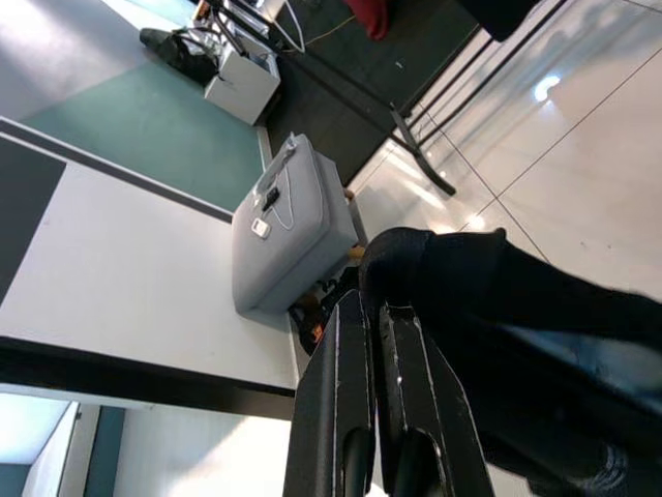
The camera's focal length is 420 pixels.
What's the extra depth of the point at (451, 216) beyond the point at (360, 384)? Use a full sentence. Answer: The range offset of the point at (451, 216) beyond the point at (360, 384) is 45.8 inches.
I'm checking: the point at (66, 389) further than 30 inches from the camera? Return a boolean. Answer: True
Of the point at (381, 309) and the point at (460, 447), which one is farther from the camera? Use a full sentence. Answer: As for the point at (460, 447) and the point at (381, 309), the farther away is the point at (381, 309).
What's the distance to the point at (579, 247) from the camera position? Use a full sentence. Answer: From where the picture was taken, the point at (579, 247) is about 37.2 inches away.
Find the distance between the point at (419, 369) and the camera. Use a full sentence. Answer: From the lens, the point at (419, 369) is about 3.0 inches away.
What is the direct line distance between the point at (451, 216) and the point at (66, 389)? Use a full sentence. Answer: Measured in 3D, the distance from the point at (451, 216) to the point at (66, 389) is 44.9 inches.
